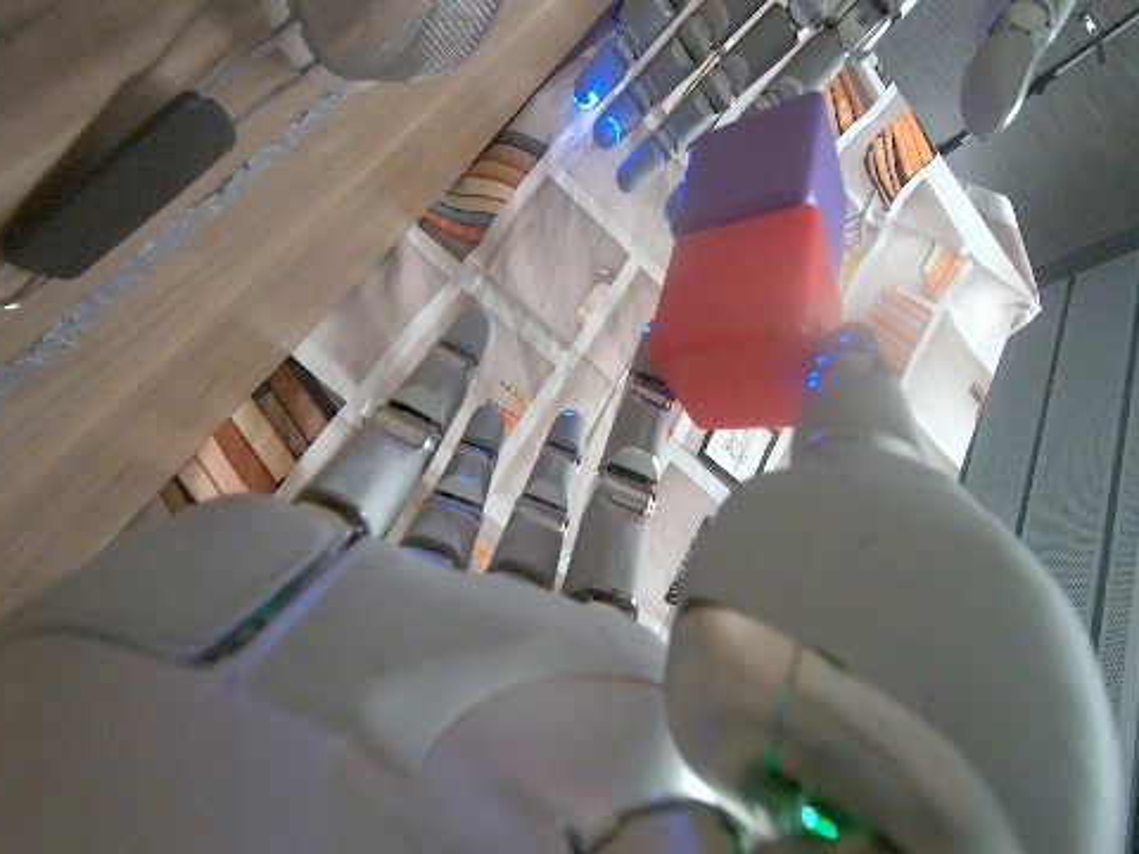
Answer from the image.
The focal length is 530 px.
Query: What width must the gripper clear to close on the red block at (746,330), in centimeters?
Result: I'd say 4 centimeters.
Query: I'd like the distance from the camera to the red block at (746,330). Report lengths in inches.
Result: I'd estimate 5 inches.
